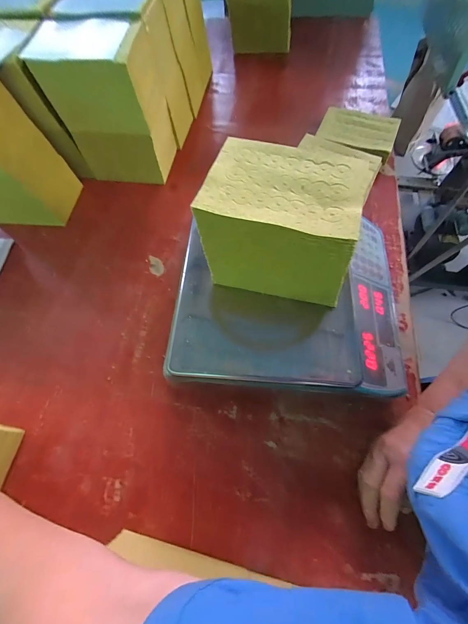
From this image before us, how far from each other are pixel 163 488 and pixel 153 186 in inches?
22.30

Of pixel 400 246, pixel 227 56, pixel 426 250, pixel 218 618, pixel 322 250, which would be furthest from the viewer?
pixel 426 250

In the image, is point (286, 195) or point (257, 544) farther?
point (257, 544)

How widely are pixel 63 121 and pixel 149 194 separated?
180 mm

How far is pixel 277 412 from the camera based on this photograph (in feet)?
1.288

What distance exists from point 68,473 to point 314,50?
1.273m

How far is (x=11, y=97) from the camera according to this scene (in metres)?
0.429

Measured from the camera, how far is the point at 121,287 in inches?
19.20

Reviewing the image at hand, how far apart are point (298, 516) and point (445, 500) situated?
23.8cm

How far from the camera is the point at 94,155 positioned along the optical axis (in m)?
0.542

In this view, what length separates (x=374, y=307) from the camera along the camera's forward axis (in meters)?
0.388

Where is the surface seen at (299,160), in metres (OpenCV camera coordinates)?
(0.072, -0.167, 0.298)

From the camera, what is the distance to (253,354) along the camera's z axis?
0.328 m

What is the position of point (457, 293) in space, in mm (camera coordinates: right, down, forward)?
(1125, -92, 1366)

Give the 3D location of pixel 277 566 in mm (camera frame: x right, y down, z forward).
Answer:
(52, 303, 322)

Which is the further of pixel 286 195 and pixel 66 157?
pixel 66 157

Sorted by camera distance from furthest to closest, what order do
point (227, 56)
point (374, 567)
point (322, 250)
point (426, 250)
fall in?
point (426, 250) → point (227, 56) → point (374, 567) → point (322, 250)

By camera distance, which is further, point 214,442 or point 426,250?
point 426,250

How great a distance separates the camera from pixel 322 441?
376mm

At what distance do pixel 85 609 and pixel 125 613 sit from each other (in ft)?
0.077

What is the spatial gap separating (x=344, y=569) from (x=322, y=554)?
27mm

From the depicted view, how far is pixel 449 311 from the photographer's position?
137.5 cm

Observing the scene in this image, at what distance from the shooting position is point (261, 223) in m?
0.257
